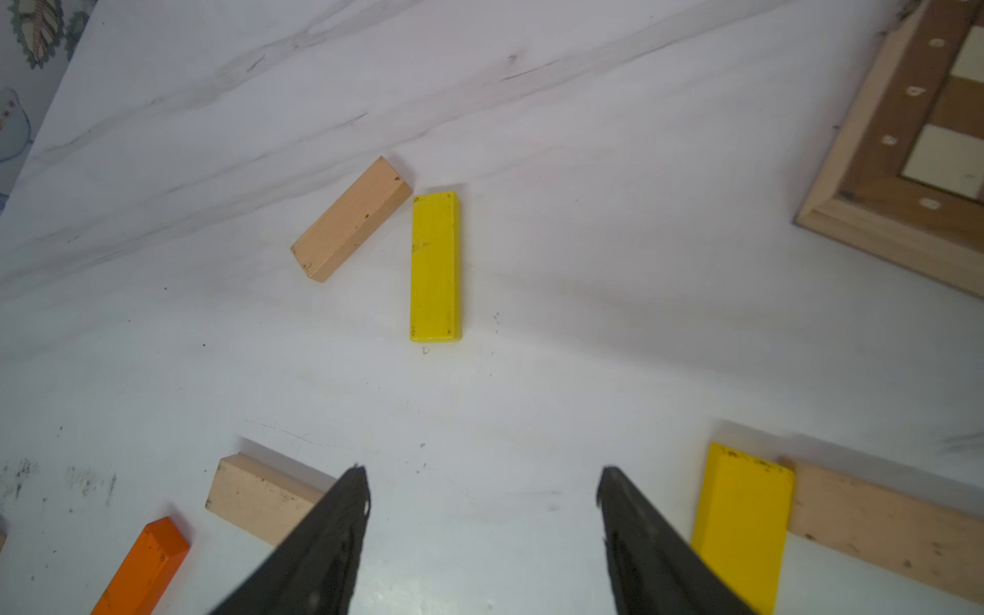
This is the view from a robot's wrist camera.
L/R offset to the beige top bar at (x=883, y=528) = 6.6 inches to the right
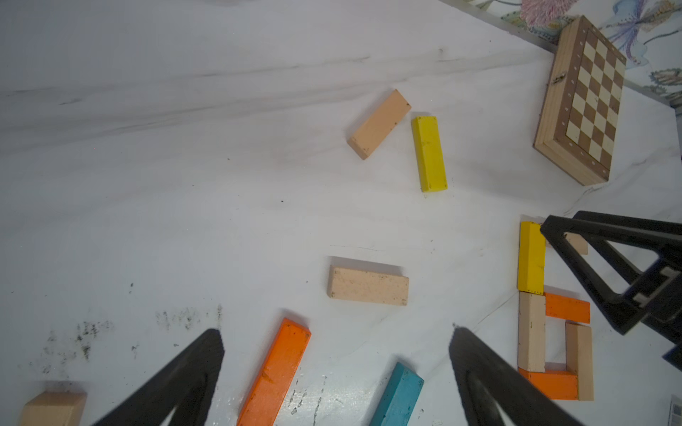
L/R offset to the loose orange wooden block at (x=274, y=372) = 2.2 inches to the left
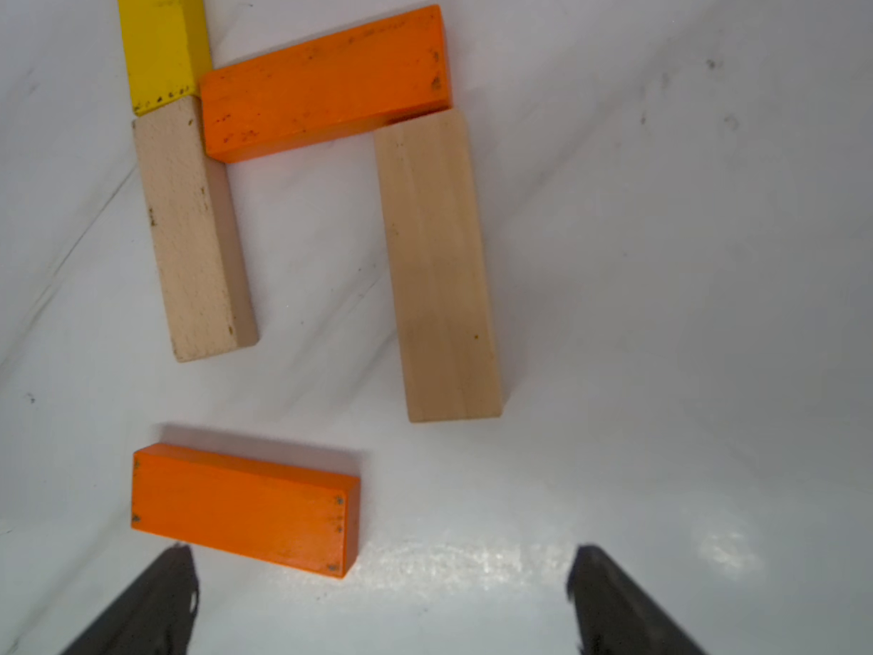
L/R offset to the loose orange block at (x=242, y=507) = 1.9 inches to the left
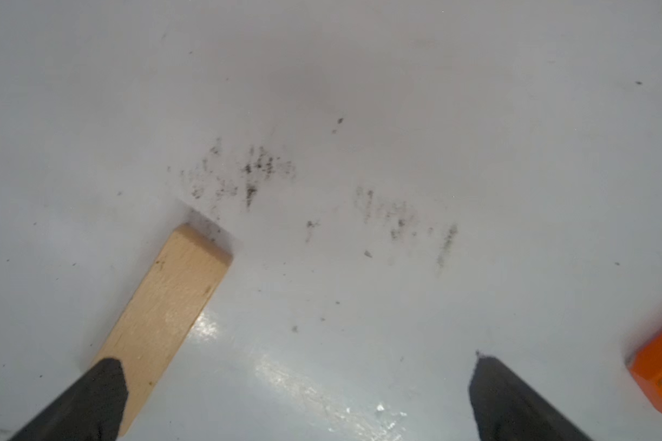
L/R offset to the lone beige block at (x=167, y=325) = 2.3 inches to the left
